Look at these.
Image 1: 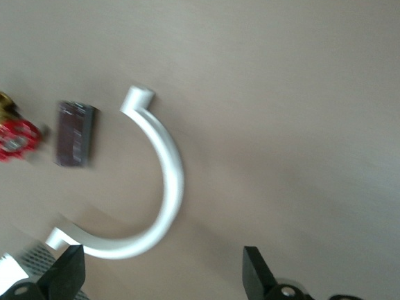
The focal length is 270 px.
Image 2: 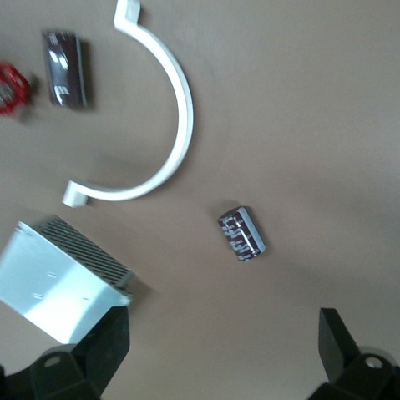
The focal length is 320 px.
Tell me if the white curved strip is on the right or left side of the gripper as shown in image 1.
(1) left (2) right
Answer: 1
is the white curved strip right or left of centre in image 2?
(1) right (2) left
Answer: 2
